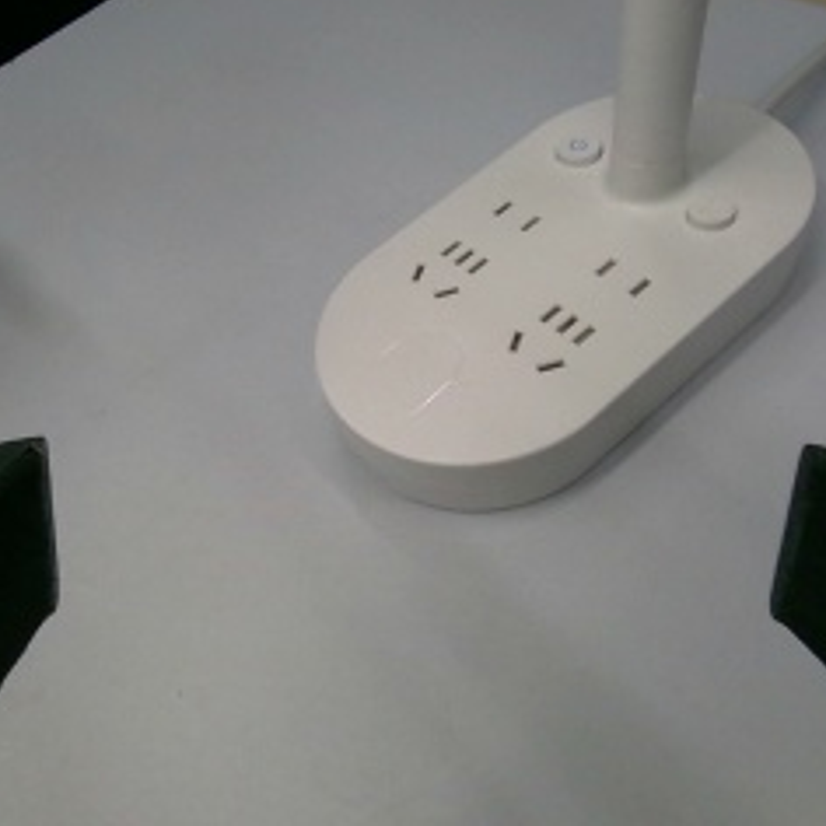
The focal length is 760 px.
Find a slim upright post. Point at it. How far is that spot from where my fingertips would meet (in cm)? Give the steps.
Where the fingertips would meet: at (394, 450), depth: about 11.2 cm
Slim upright post: at (659, 82), depth: about 21.0 cm
Forward = object depth - fingertip depth = 21.0 - 11.2 = 9.8 cm
Right of the fingertips: about 8.1 cm
Down from the fingertips: about -9.6 cm
Distance = sqrt(forward^2 + right^2 + down^2) = sqrt(9.8^2 + 8.1^2 + (-9.6)^2) = 15.9 cm
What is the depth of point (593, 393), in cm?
21.0
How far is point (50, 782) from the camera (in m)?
0.219
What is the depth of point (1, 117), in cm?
43.9
